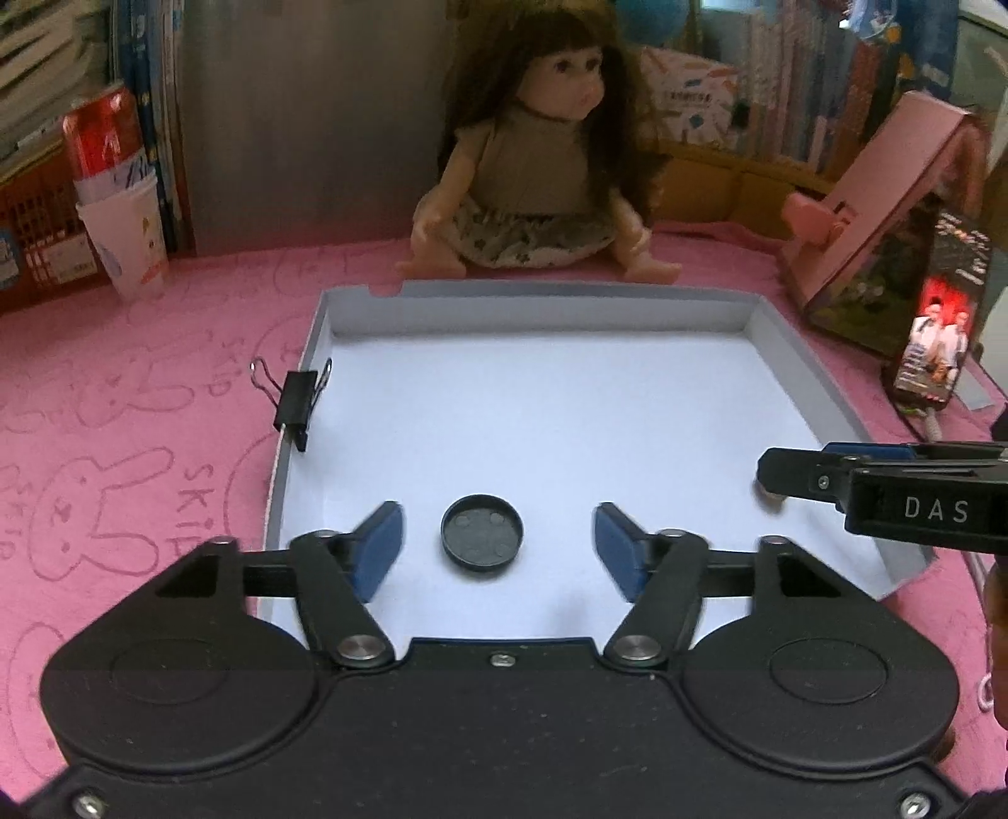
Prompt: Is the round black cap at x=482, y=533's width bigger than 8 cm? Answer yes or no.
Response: No.

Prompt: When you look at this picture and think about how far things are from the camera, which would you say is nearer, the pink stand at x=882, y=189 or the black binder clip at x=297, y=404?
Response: The black binder clip.

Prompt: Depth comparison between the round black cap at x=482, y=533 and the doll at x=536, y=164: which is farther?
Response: The doll.

